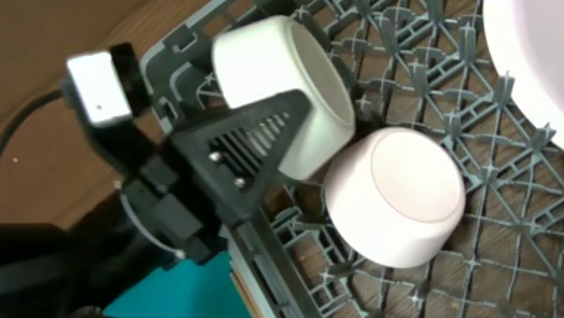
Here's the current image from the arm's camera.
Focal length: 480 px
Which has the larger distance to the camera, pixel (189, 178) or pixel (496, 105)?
pixel (496, 105)
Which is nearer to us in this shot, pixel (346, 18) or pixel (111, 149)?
pixel (111, 149)
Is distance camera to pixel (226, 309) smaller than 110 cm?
Yep.
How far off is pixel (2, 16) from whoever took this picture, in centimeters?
54.0
